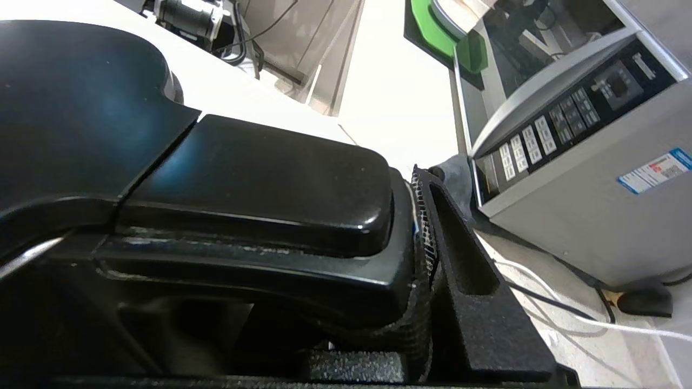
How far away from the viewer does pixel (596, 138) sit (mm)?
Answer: 380 mm.
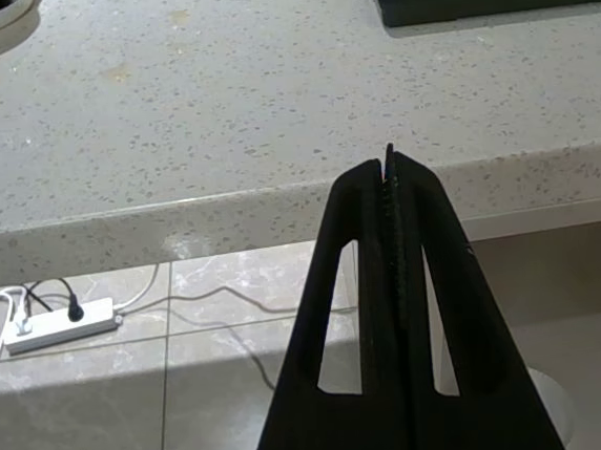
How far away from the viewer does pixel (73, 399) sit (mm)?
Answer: 1264 mm.
